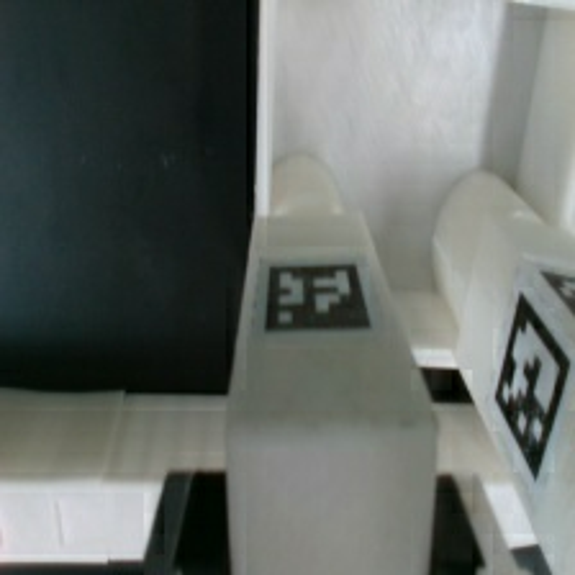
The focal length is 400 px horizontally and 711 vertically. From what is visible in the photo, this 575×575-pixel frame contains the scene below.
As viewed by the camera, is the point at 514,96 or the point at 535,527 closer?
the point at 535,527

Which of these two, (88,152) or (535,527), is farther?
(88,152)

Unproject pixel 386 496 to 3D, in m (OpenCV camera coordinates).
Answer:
(0.014, 0.018, 0.060)

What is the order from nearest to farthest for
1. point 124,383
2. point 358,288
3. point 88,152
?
point 358,288 < point 88,152 < point 124,383

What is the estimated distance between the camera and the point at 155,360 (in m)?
0.160

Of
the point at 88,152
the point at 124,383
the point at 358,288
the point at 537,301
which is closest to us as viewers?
the point at 358,288

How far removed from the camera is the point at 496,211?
13.1 cm

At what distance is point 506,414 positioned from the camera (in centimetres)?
11.2

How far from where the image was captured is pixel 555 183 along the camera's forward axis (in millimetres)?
135

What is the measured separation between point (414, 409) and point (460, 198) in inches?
3.91

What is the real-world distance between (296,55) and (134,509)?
0.339 ft

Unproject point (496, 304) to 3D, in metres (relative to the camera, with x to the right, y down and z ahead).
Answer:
(0.060, 0.004, 0.119)

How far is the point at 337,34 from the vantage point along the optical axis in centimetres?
13.4

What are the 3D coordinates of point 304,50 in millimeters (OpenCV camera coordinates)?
(4, -43, 134)

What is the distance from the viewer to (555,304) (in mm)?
100

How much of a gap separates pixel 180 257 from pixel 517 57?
12.6 centimetres

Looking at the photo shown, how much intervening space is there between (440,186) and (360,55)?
0.042m

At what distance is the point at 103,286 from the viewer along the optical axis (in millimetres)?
150

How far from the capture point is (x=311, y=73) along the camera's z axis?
5.36 inches

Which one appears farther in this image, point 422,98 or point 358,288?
point 422,98

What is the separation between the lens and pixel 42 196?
14.0 centimetres

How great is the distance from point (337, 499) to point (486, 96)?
0.118 metres

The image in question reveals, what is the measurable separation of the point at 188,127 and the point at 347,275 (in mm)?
77
